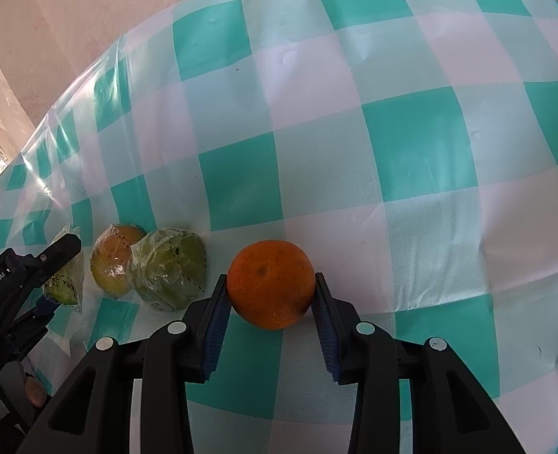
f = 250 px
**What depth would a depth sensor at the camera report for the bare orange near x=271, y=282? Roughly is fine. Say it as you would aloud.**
ten centimetres

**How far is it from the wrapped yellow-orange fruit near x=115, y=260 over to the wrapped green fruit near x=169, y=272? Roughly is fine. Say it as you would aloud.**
seven centimetres

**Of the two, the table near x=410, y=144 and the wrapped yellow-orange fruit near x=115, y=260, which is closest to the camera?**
the table

